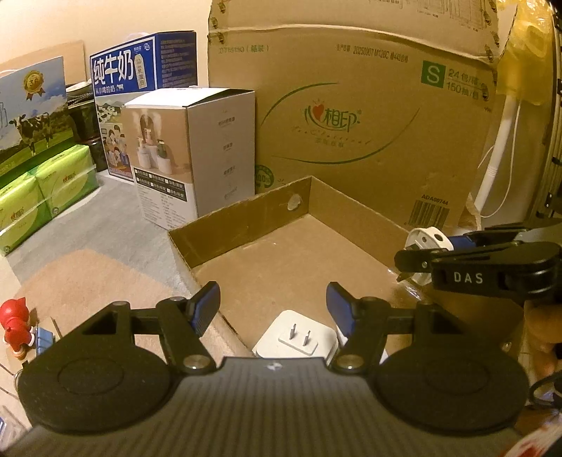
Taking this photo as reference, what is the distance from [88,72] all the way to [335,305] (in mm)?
1919

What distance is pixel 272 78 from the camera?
0.309 meters

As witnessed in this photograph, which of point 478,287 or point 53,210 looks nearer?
point 478,287

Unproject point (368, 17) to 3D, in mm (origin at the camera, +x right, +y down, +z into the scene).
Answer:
(109, -236, 218)

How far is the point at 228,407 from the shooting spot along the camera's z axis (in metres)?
0.045

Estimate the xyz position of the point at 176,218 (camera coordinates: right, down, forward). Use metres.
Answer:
(-0.128, -0.004, 0.328)

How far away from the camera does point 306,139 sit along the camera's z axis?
13.30 inches

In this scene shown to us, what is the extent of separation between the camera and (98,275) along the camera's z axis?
0.910ft

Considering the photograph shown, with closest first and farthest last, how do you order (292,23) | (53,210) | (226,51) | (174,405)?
(174,405), (292,23), (226,51), (53,210)

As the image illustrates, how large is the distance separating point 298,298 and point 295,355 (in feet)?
0.273

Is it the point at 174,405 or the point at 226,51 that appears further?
the point at 226,51

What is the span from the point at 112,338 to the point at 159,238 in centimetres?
30.3

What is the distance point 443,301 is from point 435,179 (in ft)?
0.504

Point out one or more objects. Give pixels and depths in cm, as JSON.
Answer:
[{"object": "large tissue carton", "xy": [351, 123], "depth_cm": 29.9}, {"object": "grey product box", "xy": [197, 155], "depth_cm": 26.9}]

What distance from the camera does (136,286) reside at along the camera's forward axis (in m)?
0.271

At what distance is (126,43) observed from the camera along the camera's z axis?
301mm

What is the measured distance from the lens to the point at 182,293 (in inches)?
10.63

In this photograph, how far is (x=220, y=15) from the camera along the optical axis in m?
0.284
